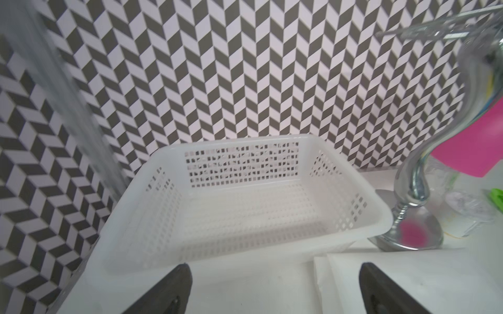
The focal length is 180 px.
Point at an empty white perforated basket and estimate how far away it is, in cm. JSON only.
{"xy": [242, 168], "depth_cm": 40.6}
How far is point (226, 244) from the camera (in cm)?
31.1
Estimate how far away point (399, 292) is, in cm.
6.7
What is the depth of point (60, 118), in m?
0.286
